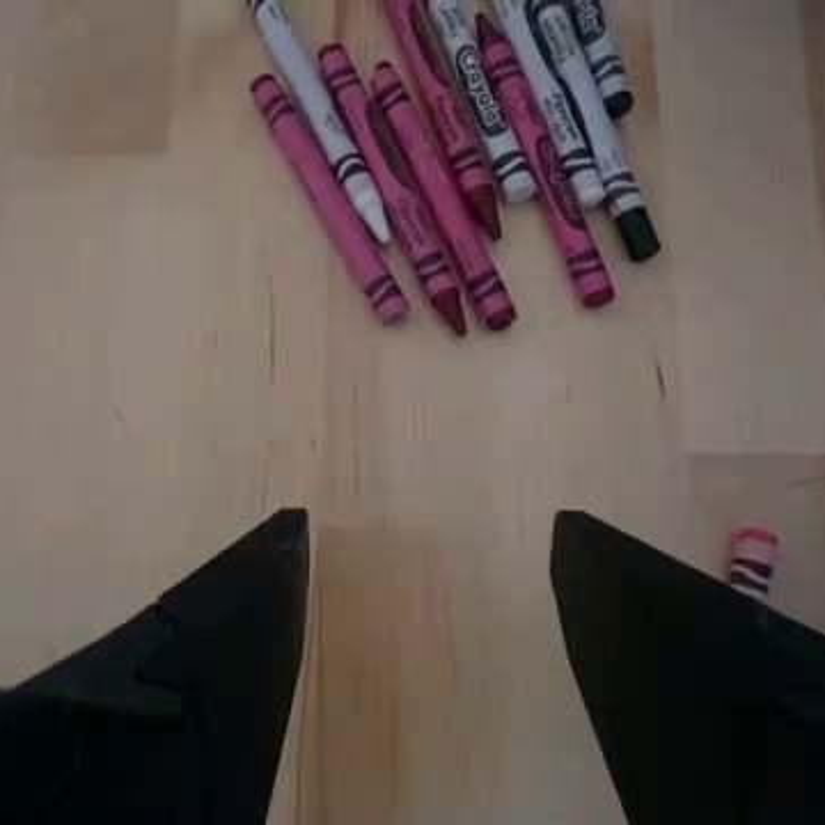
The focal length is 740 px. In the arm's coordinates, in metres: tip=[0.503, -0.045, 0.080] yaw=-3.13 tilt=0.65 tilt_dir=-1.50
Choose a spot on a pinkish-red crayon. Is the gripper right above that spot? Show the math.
Pinkish-red crayon: pixel (489, 296)
Where the gripper would land: (426, 587)
Gap right in the image ≈ 0.017 m
Gap up in the image ≈ 0.072 m
Image right, in the arm's axes = (cos(yaw), sin(yaw)) = (cos(-3.13), sin(-3.13)) = (-1.000, -0.012)
Image up, in the arm's axes = (-sin(yaw), cos(yaw)) = (0.012, -1.000)
Move = gap right · image right + gap up · image up = 0.017 · (-1.000, -0.012) + 0.072 · (0.012, -1.000) = (-0.016, -0.072) m
Goal = tip + move = (0.503, -0.045) + (-0.016, -0.072) = (0.487, -0.117) m
Distance to move = √((-0.016)² + (-0.072)²) = 0.074 m
Lined up (within 0.02 m)? 0.074 ≥ 0.02, so no
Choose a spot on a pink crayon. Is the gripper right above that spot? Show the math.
Pink crayon: pixel (351, 239)
Where the gripper would land: (426, 587)
Gap right in the image ≈ -0.018 m
Gap up in the image ≈ 0.089 m
Image right, in the arm's axes = (cos(yaw), sin(yaw)) = (cos(-3.13), sin(-3.13)) = (-1.000, -0.012)
Image up, in the arm's axes = (-sin(yaw), cos(yaw)) = (0.012, -1.000)
Move = gap right · image right + gap up · image up = -0.018 · (-1.000, -0.012) + 0.089 · (0.012, -1.000) = (0.019, -0.089) m
Goal = tip + move = (0.503, -0.045) + (0.019, -0.089) = (0.522, -0.134) m
Distance to move = √(0.019² + (-0.089)²) = 0.091 m
Lined up (within 0.02 m)? 0.091 ≥ 0.02, so no
